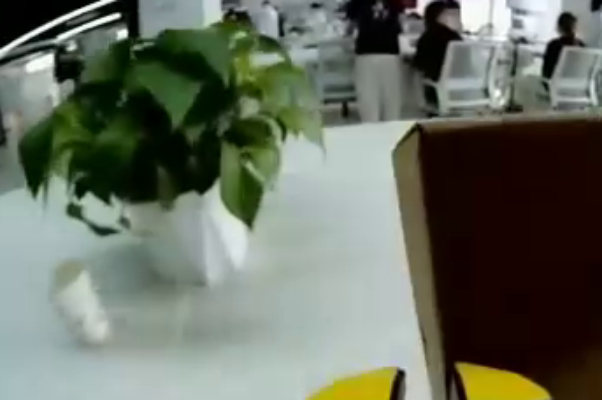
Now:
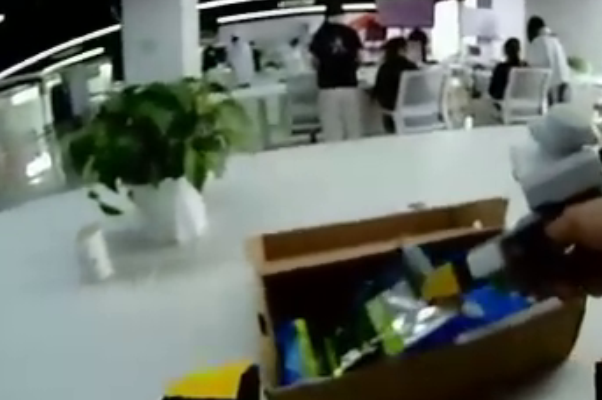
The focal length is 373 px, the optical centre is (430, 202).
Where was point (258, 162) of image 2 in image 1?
[306, 144]
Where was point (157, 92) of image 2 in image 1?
[170, 48]
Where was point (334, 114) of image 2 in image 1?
[371, 83]
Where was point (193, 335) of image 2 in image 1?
out of view
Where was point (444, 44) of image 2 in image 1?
[480, 15]
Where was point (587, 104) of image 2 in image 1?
out of view
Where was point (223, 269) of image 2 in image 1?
[294, 347]
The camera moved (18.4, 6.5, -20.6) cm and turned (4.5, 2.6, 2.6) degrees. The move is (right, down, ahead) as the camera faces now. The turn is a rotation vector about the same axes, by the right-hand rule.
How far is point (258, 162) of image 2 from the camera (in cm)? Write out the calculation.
In image 1: (306, 144)
Lens distortion: too large to triangulate
Estimated depth ≈ 104.2 cm
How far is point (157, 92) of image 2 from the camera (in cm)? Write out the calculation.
In image 1: (170, 48)
Lens distortion: too large to triangulate
Estimated depth ≈ 44.1 cm
